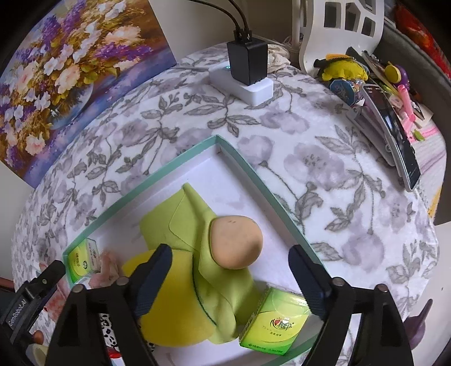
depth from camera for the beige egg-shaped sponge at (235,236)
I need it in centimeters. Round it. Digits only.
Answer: 15
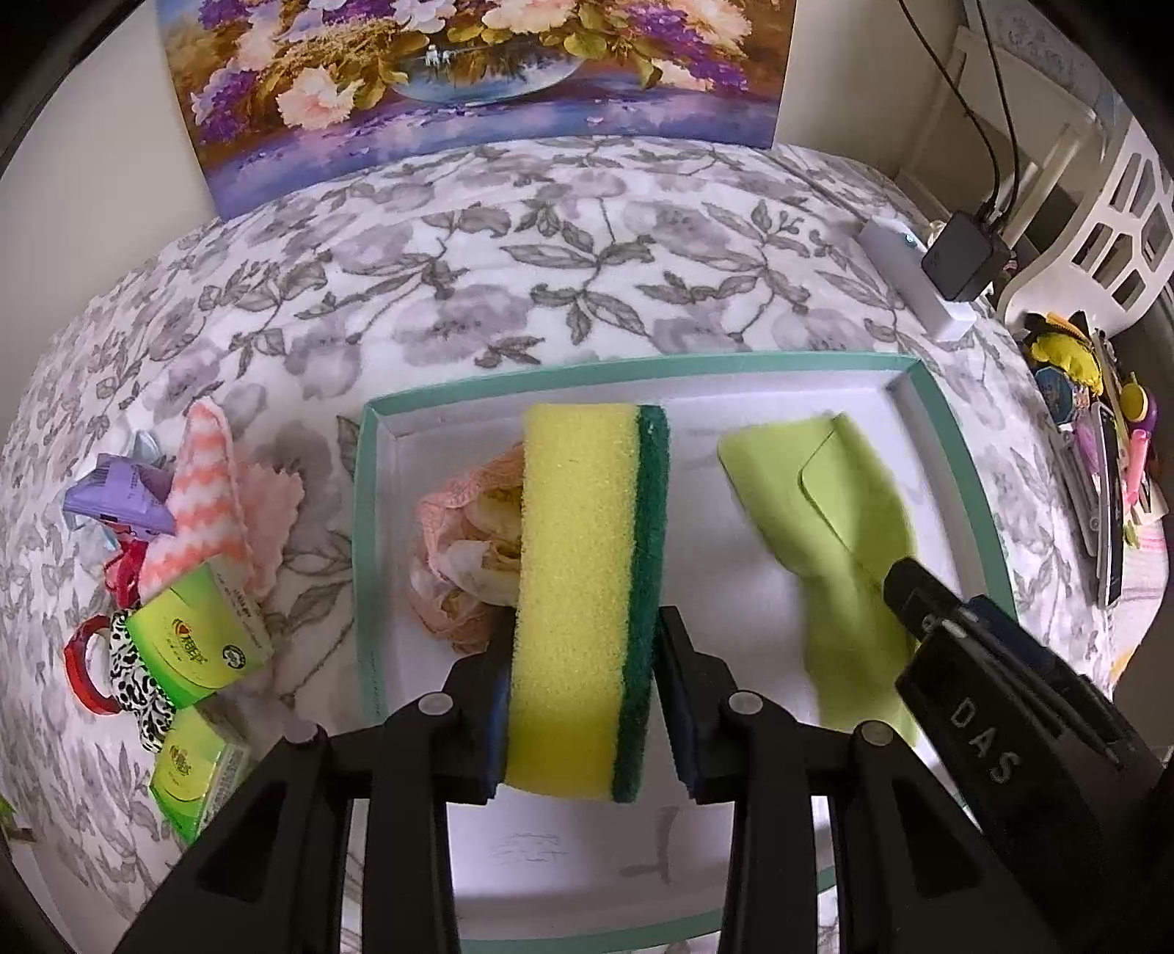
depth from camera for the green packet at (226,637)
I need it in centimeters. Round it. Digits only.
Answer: 13
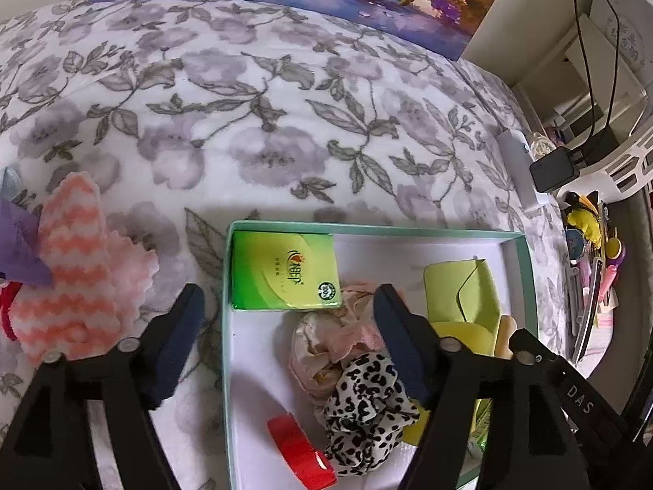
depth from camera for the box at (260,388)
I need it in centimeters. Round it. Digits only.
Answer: 16
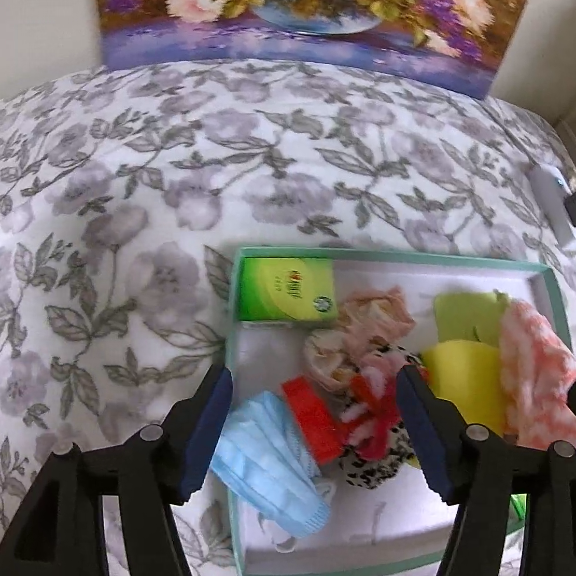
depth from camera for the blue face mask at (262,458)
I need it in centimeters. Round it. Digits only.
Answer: 15
